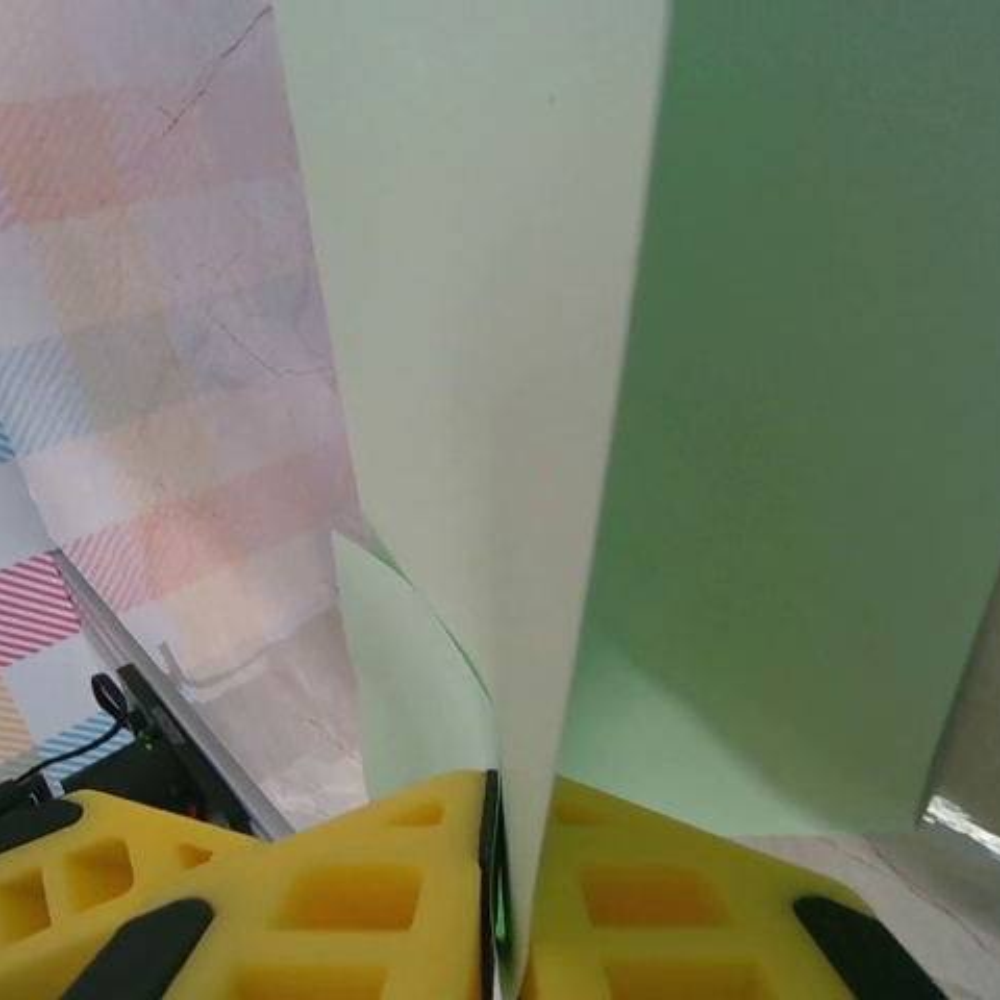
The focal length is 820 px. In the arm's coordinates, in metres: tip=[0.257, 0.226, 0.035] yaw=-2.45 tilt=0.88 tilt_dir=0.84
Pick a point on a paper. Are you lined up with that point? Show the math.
Paper: pixel (423, 707)
Spot straight below the gripper: (627, 718)
Gap right in the picture ≈ -0.053 m
Gap up in the picture ≈ -0.043 m
Picture right, in the arm's axes = (cos(yaw), sin(yaw)) = (cos(-2.45), sin(-2.45)) = (-0.770, -0.638)
Picture up, in the arm's axes = (-sin(yaw), cos(yaw)) = (0.638, -0.770)
Move = gap right · picture right + gap up · picture up = -0.053 · (-0.770, -0.638) + (-0.043) · (0.638, -0.770) = (0.013, 0.067) m
New position = tip + move = (0.257, 0.226) + (0.013, 0.067) = (0.270, 0.293) m
Distance to move = √(0.013² + 0.067²) = 0.068 m
Lined up (within 0.02 m)? 0.068 ≥ 0.02, so no
